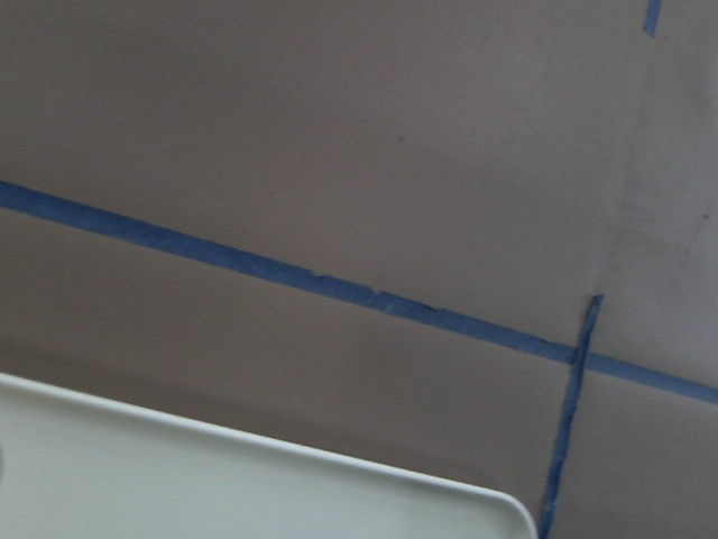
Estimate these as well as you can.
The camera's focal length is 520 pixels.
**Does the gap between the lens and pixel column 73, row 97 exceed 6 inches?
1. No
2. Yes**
2

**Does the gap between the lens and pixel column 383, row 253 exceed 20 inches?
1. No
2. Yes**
1

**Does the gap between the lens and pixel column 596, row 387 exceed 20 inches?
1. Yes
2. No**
2

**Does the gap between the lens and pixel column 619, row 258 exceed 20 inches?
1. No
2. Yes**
1

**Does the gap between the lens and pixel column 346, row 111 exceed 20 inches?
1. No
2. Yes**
1

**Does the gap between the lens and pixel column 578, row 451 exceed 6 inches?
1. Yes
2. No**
1

